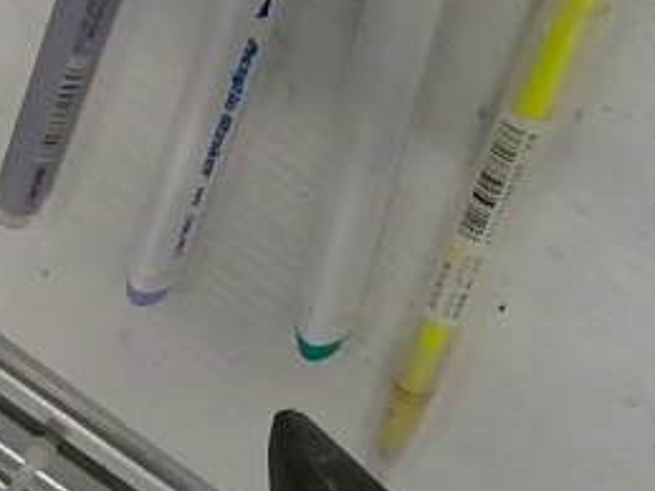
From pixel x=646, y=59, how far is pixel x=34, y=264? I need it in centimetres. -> Approximately 14.6 centimetres.
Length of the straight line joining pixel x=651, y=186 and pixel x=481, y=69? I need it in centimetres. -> Approximately 3.7 centimetres.
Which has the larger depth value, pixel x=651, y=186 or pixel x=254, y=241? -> Pixel x=254, y=241.
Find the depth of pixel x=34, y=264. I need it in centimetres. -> Approximately 24.3 centimetres.
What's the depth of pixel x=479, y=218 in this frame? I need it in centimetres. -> Approximately 19.1 centimetres.
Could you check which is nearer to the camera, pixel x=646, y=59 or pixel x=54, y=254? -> Pixel x=646, y=59.
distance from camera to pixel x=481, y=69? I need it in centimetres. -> Approximately 18.5 centimetres.
